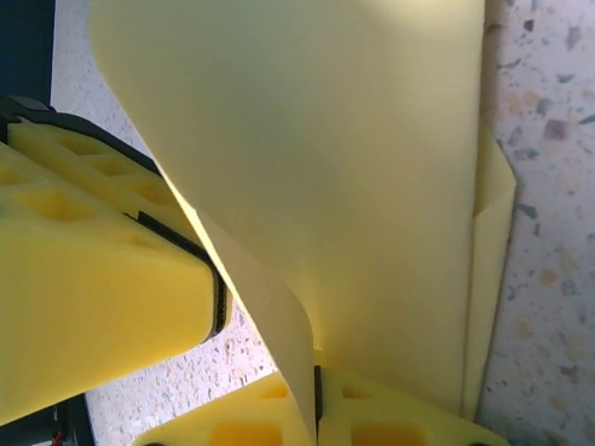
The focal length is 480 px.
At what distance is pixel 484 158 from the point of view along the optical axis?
71 millimetres

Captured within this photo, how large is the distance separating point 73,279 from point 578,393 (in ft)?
0.241

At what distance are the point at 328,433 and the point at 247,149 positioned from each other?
55 mm

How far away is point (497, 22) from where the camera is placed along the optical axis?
70mm

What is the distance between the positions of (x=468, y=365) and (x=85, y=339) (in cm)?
6.1

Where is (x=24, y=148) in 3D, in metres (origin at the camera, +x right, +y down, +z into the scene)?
(-0.058, -0.016, 0.102)

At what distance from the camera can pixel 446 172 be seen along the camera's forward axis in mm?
74

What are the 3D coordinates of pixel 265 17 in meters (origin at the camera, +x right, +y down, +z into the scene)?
(-0.006, -0.041, 0.093)

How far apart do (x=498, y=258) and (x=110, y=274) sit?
6.0 centimetres

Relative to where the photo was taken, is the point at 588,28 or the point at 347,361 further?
the point at 347,361

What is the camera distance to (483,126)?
72 millimetres

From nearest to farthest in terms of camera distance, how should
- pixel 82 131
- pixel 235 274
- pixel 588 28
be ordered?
1. pixel 588 28
2. pixel 235 274
3. pixel 82 131

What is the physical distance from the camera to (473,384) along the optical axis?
0.241ft

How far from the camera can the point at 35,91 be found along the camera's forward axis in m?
0.529

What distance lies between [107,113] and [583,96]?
0.288 meters

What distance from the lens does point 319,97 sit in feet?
0.293

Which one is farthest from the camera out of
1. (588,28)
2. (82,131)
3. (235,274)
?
(82,131)

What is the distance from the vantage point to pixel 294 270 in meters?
0.094

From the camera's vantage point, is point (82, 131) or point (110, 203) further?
point (82, 131)

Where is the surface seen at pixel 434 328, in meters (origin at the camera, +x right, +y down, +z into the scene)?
(0.023, 0.017, 0.077)

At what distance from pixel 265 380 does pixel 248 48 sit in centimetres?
6.5

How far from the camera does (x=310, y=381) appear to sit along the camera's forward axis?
80 millimetres

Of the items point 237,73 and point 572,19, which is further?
point 237,73
